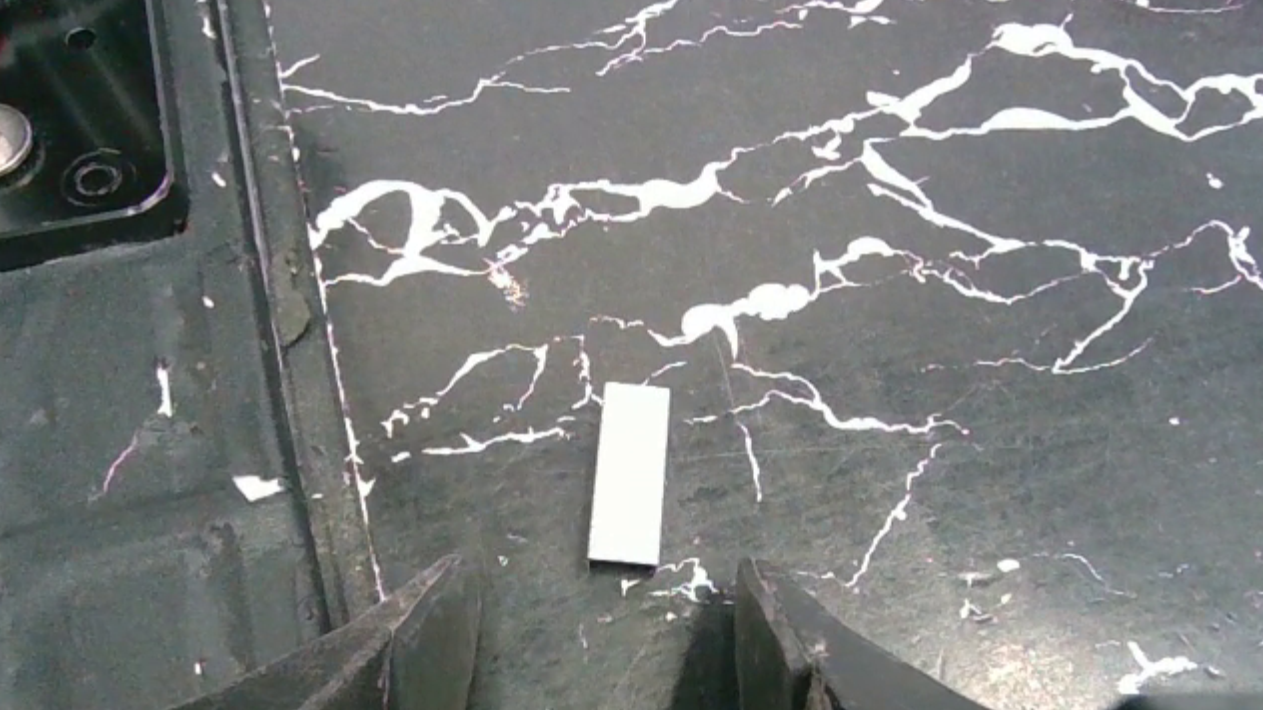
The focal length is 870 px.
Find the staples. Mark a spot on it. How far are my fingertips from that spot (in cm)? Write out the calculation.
Where the fingertips would meet: at (601, 577), depth ≈ 14.9 cm
Staples: at (632, 477), depth ≈ 15.7 cm
Forward = object depth − fingertip depth = 15.7 − 14.9 = 0.8 cm
Right of the fingertips ≈ 0.5 cm
Down from the fingertips ≈ -1.7 cm
Distance = √(forward² + right² + down²) = √(0.8² + 0.5² + (-1.7)²) = 1.9 cm
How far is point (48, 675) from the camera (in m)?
0.145
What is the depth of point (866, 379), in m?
0.177
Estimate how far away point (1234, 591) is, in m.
0.166
